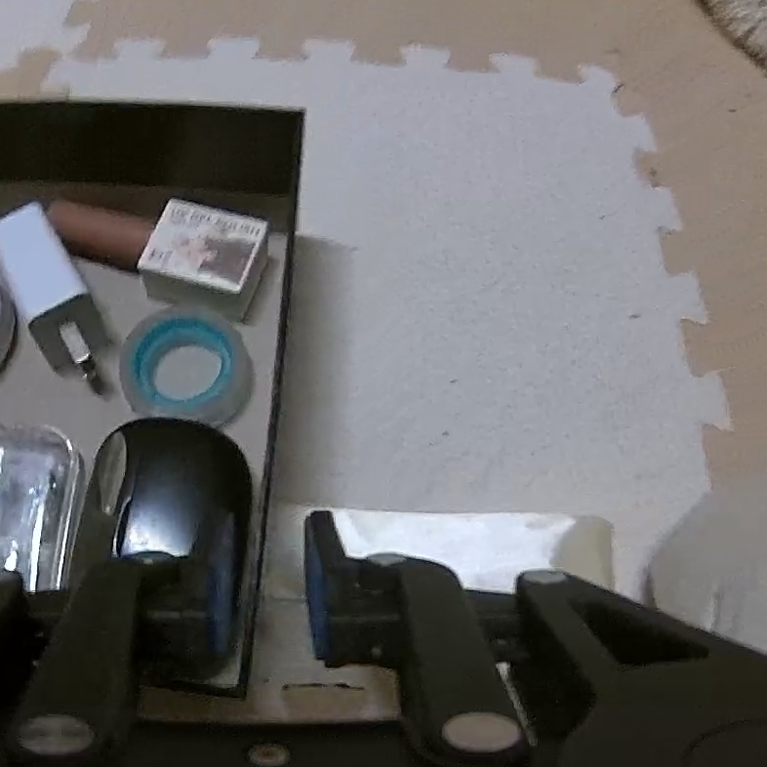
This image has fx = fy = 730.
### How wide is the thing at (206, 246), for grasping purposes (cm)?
4.3

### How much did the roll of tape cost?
I can't tell the price of the tape from a photo.

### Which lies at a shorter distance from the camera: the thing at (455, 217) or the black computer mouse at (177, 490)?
black computer mouse

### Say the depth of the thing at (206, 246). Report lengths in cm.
25.3

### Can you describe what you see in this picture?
My black gripper is over the edge of a dark-sided box holding a black computer mouse, a roll of tape, a small printed box and other small items, on pale interlocking floor mats.

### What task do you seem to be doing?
I seem to be picking up or placing an item at the edge of a box of small objects, though the exact goal isn't clear.

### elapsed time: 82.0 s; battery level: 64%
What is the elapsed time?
82.0 s

